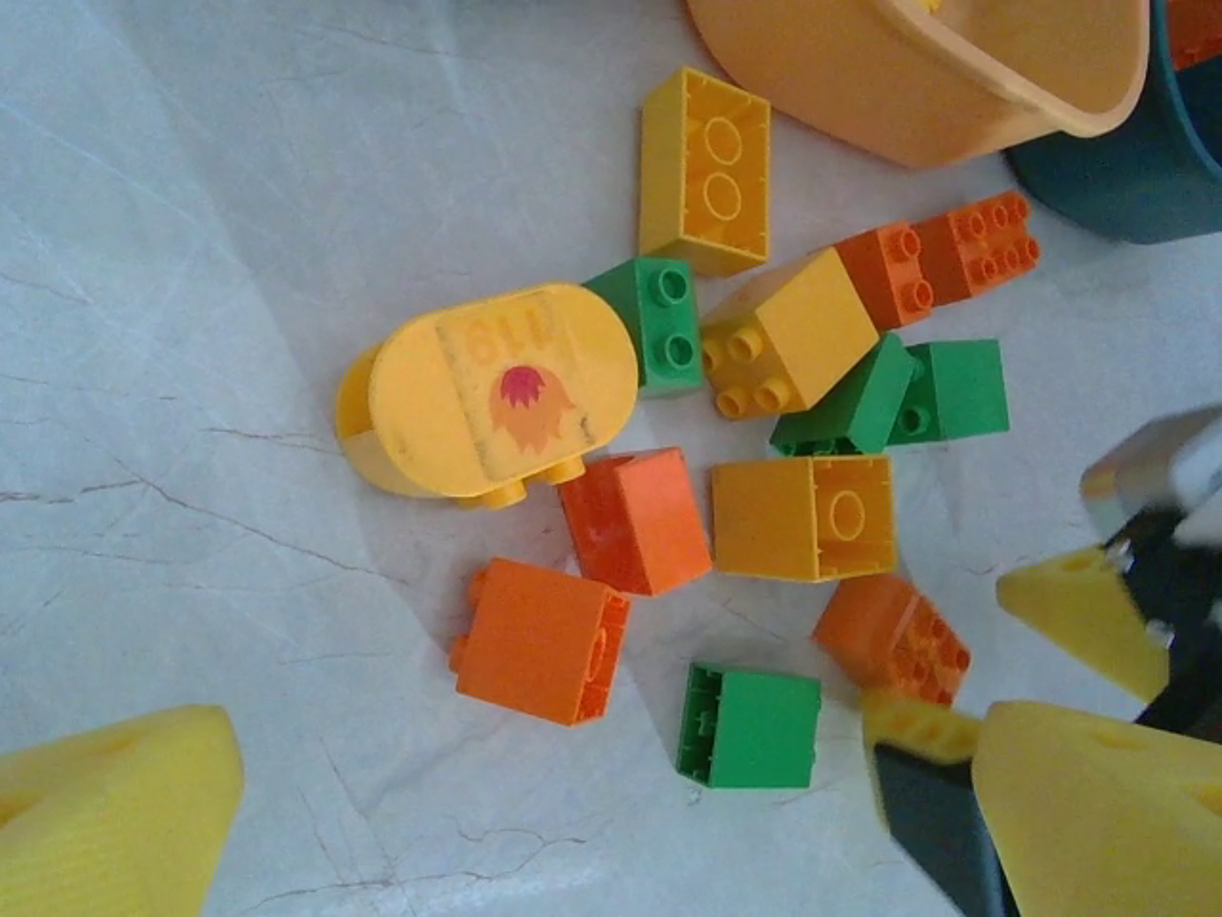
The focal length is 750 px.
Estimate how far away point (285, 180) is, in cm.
16.6
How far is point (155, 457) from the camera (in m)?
0.151
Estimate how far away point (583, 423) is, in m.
0.166
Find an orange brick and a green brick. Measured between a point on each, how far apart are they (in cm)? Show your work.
Orange brick: at (545, 640), depth ~ 16.6 cm
Green brick: at (751, 725), depth ~ 20.7 cm
Gap across the image ~ 6.4 cm
Depth gap = 20.7 - 16.6 = 4.1 cm
Straight-line distance = sqrt(gap across the image**2 + depth gap**2) = sqrt(6.4**2 + 4.1**2) = 7.6 cm
